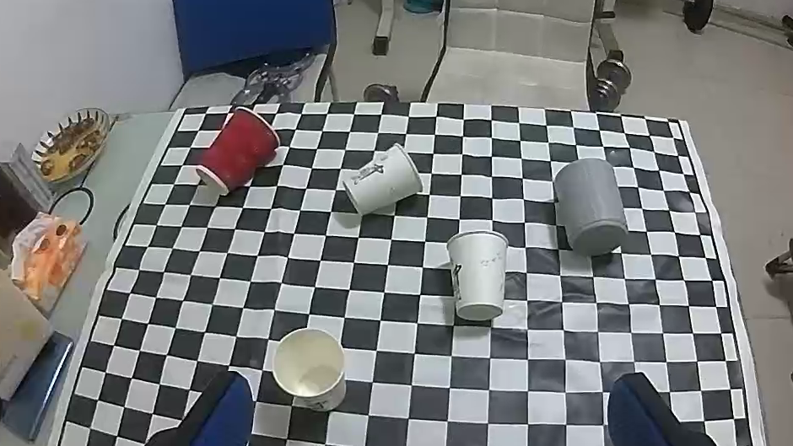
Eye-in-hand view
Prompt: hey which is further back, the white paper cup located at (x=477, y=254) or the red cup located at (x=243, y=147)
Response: The red cup is more distant.

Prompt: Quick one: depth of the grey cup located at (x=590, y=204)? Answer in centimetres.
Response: I'd say 62.2 cm.

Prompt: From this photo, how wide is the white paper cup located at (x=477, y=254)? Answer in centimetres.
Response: I'd estimate 6.0 cm.

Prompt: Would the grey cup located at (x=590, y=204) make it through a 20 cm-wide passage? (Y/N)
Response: Y

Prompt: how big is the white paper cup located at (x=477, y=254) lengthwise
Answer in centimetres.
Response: I make the white paper cup located at (x=477, y=254) about 10.3 cm.

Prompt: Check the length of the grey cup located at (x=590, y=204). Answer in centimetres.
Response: Roughly 12.4 cm at its longest.

